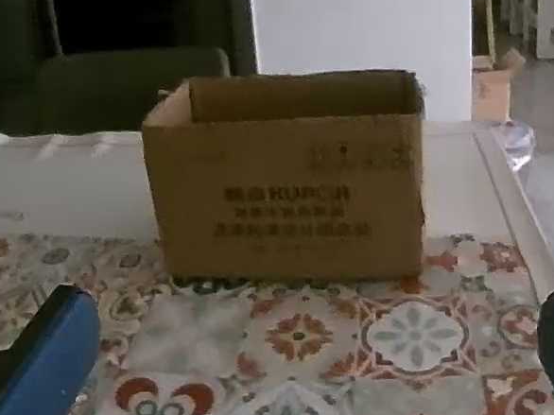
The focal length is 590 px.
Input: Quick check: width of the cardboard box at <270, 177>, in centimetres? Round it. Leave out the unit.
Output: 22
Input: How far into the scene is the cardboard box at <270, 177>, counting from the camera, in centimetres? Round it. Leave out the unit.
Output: 46
